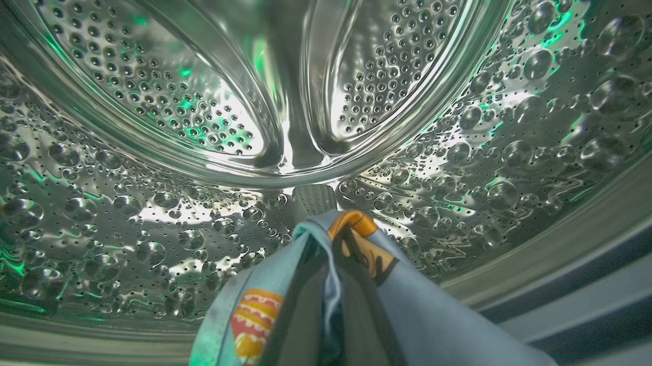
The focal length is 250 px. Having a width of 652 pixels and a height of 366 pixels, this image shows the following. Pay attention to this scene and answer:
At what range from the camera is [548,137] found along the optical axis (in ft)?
0.68

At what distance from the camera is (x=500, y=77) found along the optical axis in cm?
24.6

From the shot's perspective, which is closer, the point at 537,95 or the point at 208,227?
the point at 537,95

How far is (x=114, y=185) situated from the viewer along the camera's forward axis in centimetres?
27.3

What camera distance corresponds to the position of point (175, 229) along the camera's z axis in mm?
284

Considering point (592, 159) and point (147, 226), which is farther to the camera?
point (147, 226)

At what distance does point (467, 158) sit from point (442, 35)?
0.450 ft

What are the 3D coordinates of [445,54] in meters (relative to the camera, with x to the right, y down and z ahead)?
(0.134, -0.158, 0.277)

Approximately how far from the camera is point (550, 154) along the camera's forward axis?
203mm

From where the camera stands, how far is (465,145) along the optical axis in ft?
0.88

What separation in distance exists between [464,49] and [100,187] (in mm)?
418

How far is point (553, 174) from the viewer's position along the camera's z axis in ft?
0.66

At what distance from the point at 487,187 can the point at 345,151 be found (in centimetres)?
19.5

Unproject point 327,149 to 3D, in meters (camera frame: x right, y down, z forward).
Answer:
(0.003, -0.066, 0.370)

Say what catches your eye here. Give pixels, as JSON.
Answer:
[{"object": "light-blue garment", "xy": [433, 326]}, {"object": "washing machine", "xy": [153, 102]}]

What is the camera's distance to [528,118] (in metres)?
0.22

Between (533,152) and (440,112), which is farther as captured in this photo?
(440,112)

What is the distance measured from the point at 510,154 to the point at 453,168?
5.3cm
